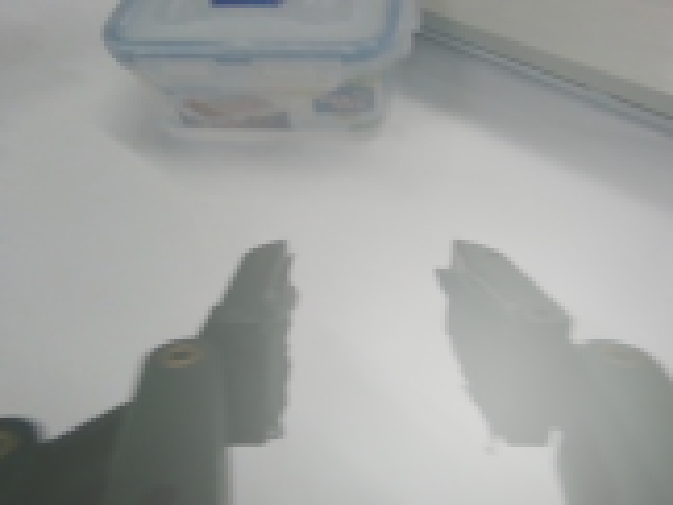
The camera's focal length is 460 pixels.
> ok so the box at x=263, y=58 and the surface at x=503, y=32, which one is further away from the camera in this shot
the surface at x=503, y=32
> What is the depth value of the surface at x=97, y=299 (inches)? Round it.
7 inches
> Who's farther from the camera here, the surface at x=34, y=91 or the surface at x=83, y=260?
the surface at x=34, y=91
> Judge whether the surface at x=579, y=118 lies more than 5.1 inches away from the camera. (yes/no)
yes
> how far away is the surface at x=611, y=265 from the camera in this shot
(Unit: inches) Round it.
7 inches
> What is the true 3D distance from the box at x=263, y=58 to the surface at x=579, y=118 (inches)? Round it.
6 inches
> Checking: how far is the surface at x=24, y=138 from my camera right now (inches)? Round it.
9 inches
